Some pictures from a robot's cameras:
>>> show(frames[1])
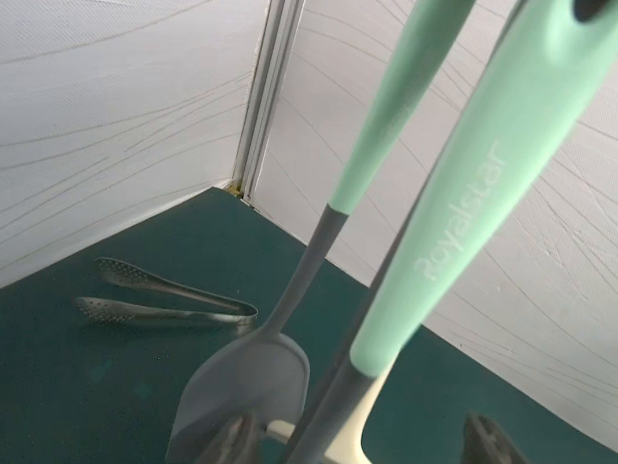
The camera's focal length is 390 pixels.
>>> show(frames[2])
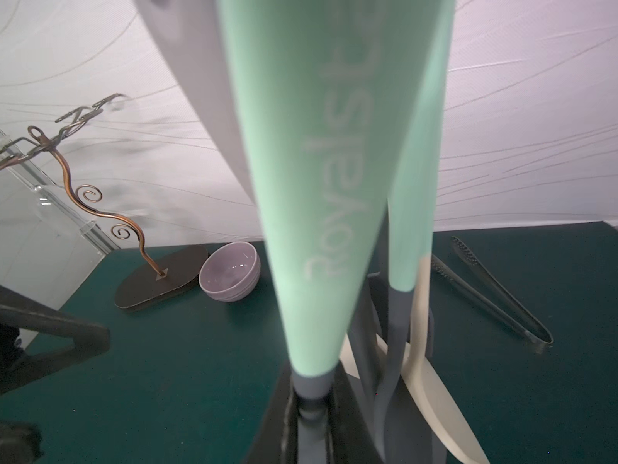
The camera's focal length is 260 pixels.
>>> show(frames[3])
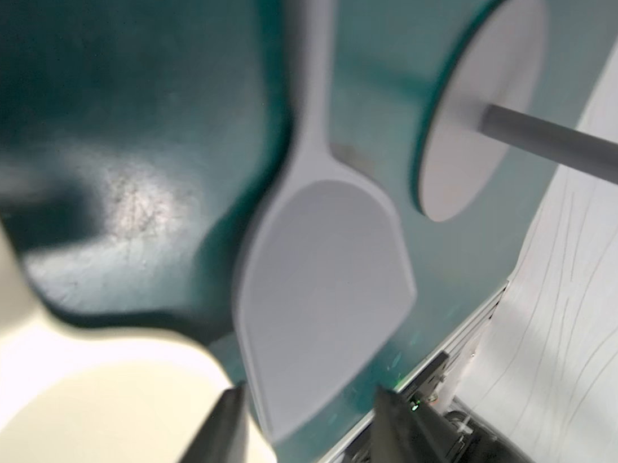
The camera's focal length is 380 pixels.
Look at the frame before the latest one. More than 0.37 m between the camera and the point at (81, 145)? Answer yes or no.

Yes

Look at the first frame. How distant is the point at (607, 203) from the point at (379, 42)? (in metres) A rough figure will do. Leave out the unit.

0.33

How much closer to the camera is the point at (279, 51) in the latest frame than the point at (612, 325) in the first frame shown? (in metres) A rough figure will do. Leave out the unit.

0.34

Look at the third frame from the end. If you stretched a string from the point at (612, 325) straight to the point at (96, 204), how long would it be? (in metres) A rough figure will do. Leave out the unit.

0.64

